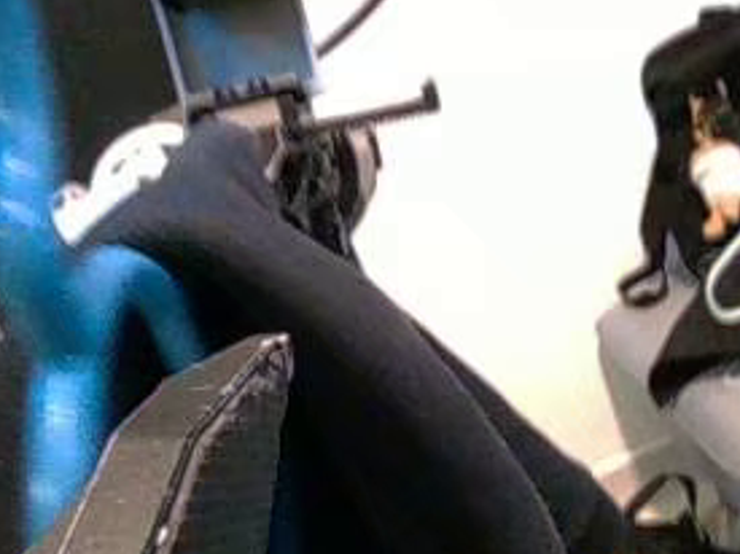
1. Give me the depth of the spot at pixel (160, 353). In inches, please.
From where the picture was taken, the spot at pixel (160, 353) is about 6.0 in away.
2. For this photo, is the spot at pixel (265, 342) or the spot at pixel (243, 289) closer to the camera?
Comparing how far the spot at pixel (265, 342) and the spot at pixel (243, 289) are from the camera, the nearer is the spot at pixel (265, 342).
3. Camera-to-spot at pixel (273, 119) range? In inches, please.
The depth of the spot at pixel (273, 119) is 12.5 in.
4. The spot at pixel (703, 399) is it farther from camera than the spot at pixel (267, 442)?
Yes.
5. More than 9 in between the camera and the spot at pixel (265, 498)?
No.
